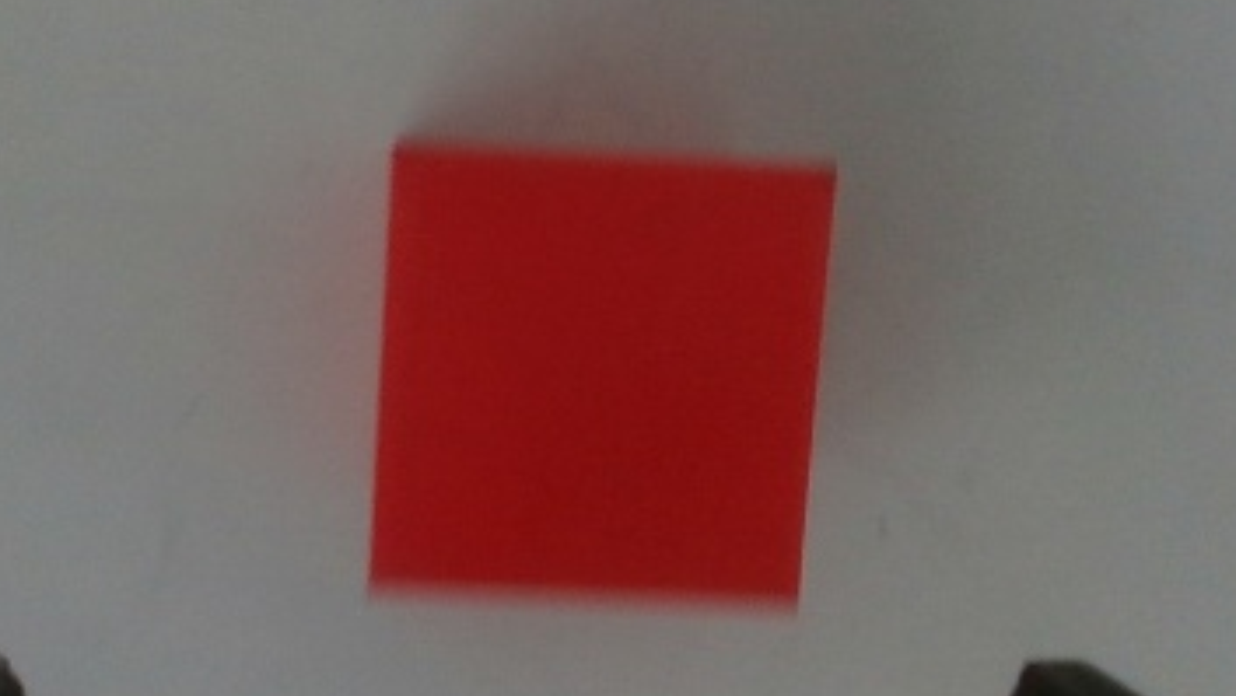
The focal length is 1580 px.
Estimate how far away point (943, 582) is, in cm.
23.5
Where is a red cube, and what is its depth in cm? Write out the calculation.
Location: (600, 344)
Opposite edges: (590, 594), (615, 154)
Apparent size = √((615 - 590)² + (594 - 154)²) = 441 px
True size ≈ 4.8 cm
Distance from the camera = focal length · true size / apparent size = 1580 · 4.8 / 441 = 17.2 cm
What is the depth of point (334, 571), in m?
0.23
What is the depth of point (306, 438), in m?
0.23
